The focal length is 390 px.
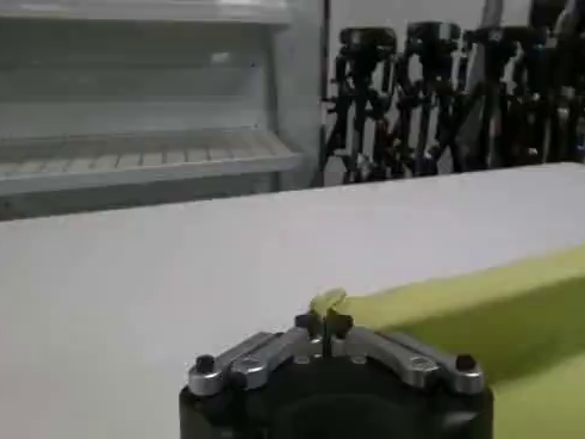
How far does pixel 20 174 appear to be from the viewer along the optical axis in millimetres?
920

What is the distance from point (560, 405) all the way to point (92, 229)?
1.681 feet

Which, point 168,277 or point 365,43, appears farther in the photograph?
point 365,43

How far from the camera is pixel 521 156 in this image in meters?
1.35

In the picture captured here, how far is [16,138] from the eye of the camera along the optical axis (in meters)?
1.20

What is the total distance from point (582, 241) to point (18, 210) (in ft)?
4.69

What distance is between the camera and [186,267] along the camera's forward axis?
0.42m

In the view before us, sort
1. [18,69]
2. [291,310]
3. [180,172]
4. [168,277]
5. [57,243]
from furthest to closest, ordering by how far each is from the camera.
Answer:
[18,69]
[180,172]
[57,243]
[168,277]
[291,310]

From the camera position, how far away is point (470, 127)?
5.052 feet

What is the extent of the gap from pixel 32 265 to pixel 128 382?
0.754ft

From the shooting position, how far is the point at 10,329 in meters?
0.33

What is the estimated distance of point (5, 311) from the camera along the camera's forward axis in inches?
13.83

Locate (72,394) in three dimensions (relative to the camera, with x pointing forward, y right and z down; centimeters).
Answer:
(26.9, -15.2, 12.0)

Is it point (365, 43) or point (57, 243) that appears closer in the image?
point (57, 243)

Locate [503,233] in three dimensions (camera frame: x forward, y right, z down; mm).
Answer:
(501, 273, 18)

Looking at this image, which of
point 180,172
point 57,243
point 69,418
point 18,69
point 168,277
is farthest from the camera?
point 18,69

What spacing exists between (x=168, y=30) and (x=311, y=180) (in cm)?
67.5

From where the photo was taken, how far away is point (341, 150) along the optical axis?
130.2 cm

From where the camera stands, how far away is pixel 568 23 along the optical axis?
1.61m

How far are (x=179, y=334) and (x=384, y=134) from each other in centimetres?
94.3

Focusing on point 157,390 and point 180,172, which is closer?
point 157,390

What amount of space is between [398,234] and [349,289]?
0.14m

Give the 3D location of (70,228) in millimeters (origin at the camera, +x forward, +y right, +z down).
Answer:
(511, -287, 12)
